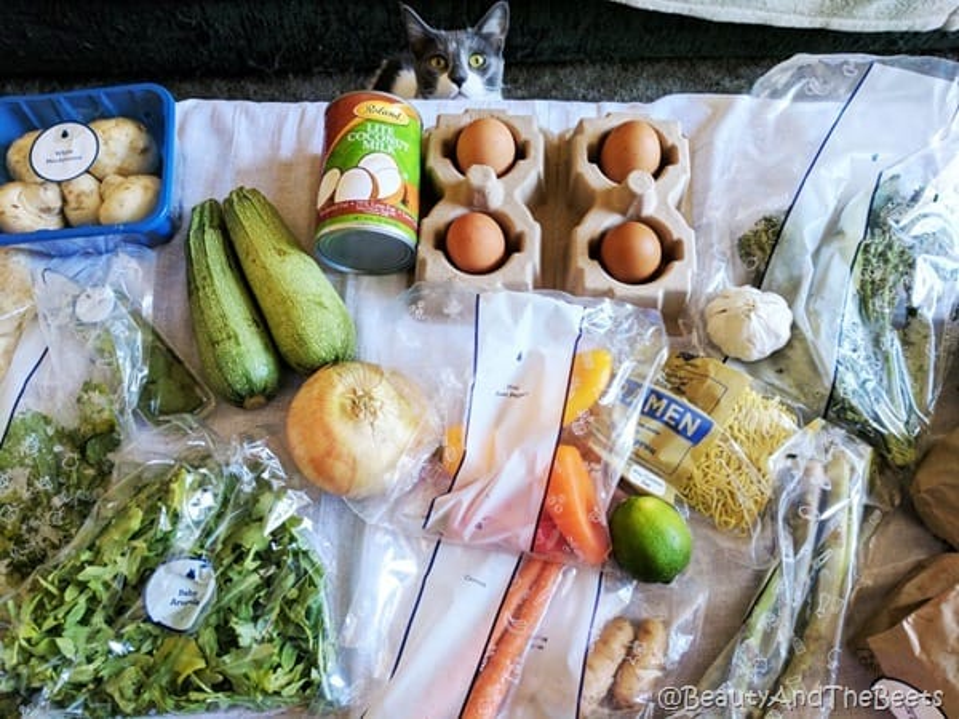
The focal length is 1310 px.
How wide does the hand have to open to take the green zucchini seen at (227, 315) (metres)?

0.044 m

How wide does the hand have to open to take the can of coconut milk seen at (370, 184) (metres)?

0.069 m

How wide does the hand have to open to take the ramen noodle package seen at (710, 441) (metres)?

0.117 m

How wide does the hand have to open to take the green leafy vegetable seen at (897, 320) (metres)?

0.077 m

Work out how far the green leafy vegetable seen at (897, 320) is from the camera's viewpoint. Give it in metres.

0.911 m

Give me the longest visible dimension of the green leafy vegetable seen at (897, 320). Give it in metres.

0.184 m

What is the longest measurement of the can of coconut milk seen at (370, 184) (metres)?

0.127 m

